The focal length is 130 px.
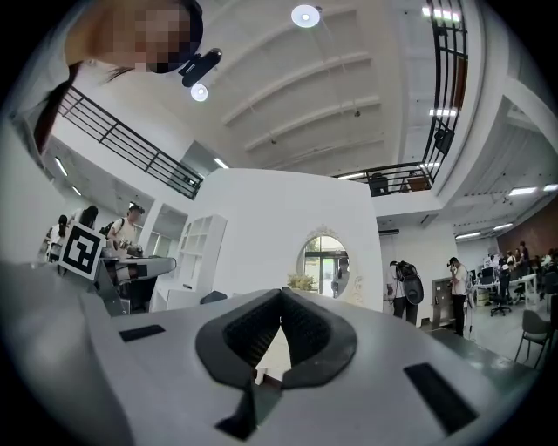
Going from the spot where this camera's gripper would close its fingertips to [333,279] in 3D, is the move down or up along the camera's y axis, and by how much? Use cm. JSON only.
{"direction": "down", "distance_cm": 37.8}

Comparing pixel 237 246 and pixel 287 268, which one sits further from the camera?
pixel 237 246

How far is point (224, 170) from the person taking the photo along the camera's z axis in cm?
293.2

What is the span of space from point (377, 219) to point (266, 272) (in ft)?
7.880

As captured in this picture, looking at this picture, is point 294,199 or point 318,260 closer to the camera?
point 318,260

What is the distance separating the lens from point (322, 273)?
3.359 feet

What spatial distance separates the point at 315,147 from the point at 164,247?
718.0 cm

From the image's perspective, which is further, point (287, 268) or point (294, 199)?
point (294, 199)

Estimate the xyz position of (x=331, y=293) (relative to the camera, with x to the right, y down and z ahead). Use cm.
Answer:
(41.3, 53.3, 92.5)

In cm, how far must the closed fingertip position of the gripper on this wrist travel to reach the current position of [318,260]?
106.4

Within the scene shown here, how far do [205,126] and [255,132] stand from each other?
6.094 feet

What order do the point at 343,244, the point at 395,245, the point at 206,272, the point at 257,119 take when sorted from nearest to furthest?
the point at 343,244 < the point at 206,272 < the point at 395,245 < the point at 257,119

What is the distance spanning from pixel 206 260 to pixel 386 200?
327.8 centimetres

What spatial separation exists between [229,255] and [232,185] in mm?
1349

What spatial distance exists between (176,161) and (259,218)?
347.7cm

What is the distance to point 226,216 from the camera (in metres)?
2.058

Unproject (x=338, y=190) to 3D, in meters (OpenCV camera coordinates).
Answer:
(0.594, -0.347, 1.222)

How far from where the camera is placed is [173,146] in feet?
9.537

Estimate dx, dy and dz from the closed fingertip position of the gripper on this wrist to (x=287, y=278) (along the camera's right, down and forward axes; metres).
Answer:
(0.082, 0.433, 1.044)

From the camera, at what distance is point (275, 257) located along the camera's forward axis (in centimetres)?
130.3

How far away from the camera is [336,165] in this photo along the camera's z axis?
510.8 cm

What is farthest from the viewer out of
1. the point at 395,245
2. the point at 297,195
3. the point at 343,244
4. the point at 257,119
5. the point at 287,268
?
the point at 257,119

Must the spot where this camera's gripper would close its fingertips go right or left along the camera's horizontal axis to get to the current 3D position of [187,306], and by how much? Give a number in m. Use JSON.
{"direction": "left", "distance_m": 1.133}

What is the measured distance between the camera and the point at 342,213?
111.3 centimetres

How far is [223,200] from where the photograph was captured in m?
2.307

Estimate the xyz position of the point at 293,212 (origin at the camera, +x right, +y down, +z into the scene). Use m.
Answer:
(0.153, -0.139, 1.392)

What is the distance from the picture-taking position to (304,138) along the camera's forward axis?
4385 mm
